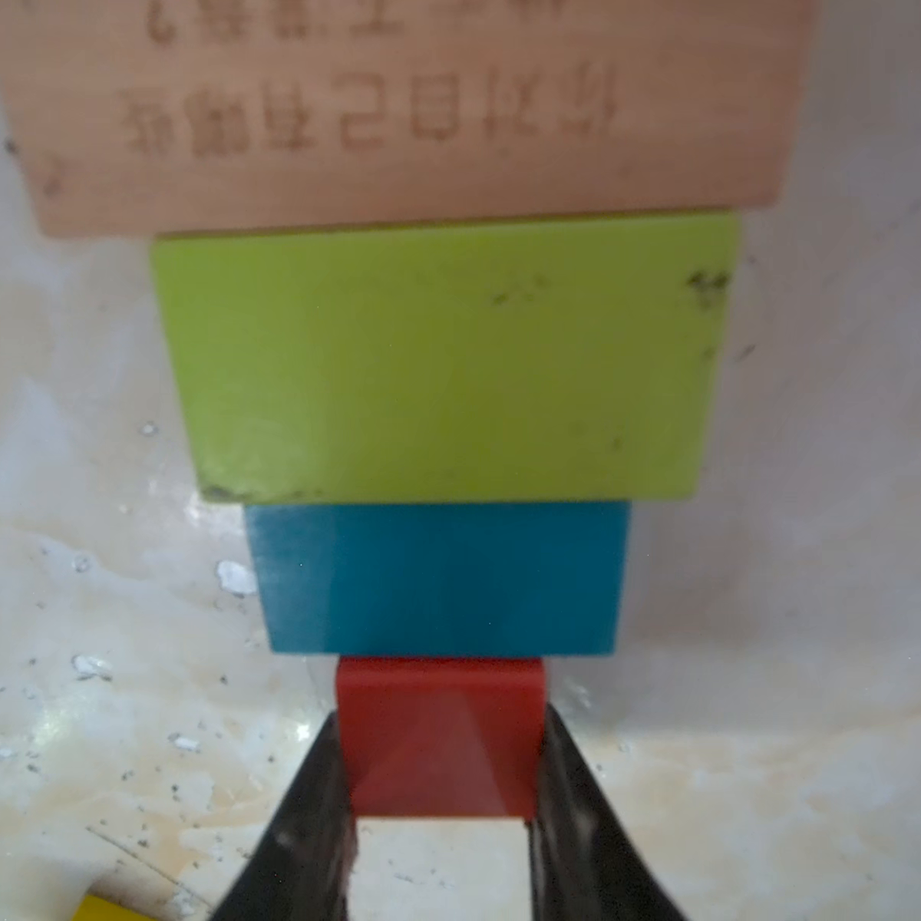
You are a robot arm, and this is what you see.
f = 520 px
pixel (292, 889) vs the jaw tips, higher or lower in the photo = lower
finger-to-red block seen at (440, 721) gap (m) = 0.024
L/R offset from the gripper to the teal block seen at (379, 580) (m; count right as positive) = -0.008
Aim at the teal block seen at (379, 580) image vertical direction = up
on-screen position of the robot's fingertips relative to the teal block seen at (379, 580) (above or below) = below
